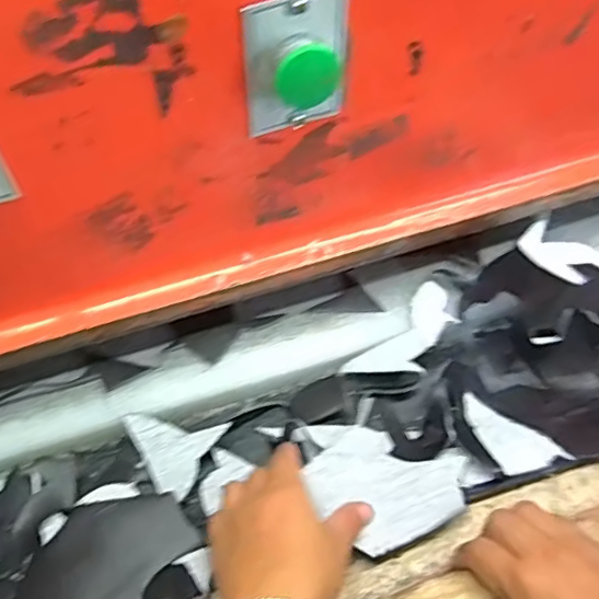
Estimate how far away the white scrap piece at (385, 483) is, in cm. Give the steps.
Endpoints: (303, 474), (466, 474)
Actual size ≈ 12.6 cm
Size in the image = 466 - 303 = 163 px
Focal length ≈ 630 px
Depth = focal length × actual size / size in the image = 630 × 12.6 / 163 = 48.7 cm
